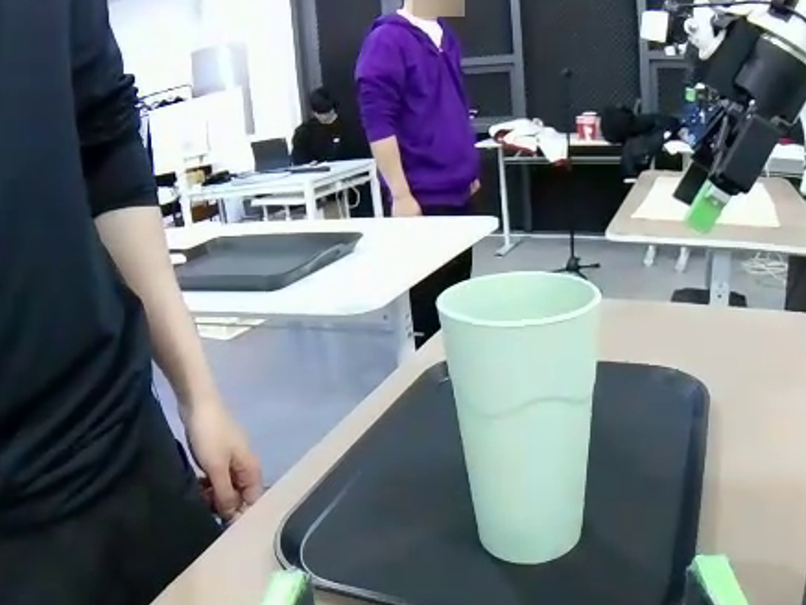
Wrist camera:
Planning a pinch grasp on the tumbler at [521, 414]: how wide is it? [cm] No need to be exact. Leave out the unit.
7

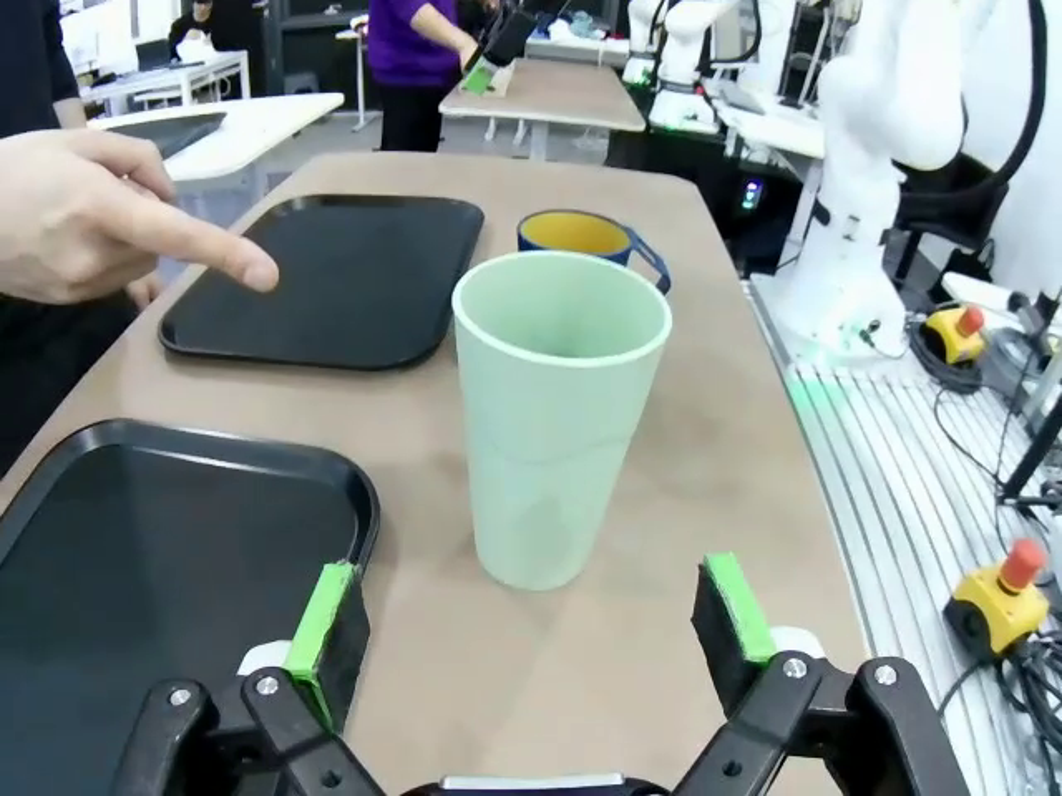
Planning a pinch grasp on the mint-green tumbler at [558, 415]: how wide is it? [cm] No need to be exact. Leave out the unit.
7

